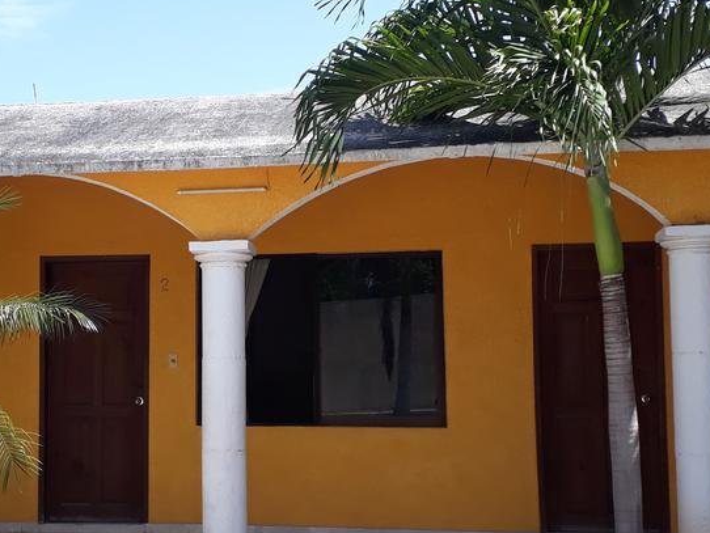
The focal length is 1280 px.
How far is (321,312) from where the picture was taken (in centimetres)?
1084

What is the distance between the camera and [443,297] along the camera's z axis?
1061 centimetres

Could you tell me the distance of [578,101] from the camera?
6.58 m

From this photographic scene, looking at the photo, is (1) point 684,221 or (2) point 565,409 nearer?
(1) point 684,221

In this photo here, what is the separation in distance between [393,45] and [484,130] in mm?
1419

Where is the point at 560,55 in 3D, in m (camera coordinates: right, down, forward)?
(1.06, -1.10, 6.83)

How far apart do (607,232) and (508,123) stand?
3.76 ft

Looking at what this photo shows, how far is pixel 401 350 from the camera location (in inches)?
422

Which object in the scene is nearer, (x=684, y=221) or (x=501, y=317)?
(x=684, y=221)

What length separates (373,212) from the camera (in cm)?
1071

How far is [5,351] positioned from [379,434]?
3292 millimetres

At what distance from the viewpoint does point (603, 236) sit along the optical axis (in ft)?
25.3

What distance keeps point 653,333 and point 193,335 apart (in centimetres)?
375

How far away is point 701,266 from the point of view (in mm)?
8352

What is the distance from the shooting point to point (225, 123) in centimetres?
983

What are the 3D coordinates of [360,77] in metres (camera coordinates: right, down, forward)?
(0.03, -1.08, 7.40)

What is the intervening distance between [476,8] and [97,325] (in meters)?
5.04

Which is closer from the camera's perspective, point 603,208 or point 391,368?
point 603,208

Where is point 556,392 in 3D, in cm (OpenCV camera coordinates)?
(161, 102, 1060)

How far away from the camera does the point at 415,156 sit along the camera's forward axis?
8.35 meters

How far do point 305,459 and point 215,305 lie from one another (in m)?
2.45
